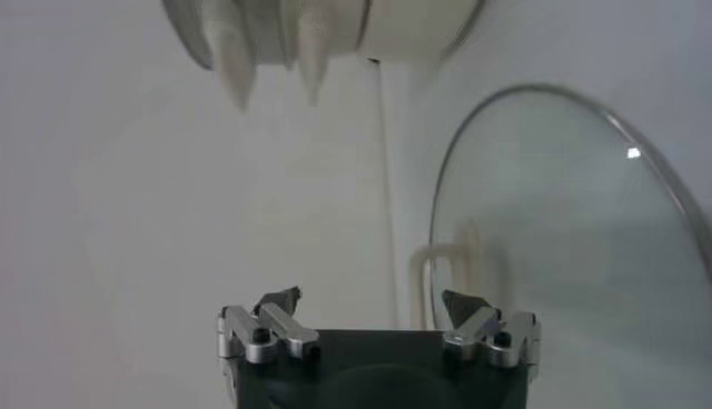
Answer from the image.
Point (425, 237) lies at roughly 0.42 m from the camera.
The camera is separated from point (369, 163) by 0.59 m.
In camera coordinates, point (13, 275) has a depth of 0.50 m.
The distance between the camera and point (605, 280) comes out to 0.18 m.
Seen from the camera, point (504, 357) lies at a depth of 0.14 m.
Point (511, 253) appears at a camera distance of 0.26 m.
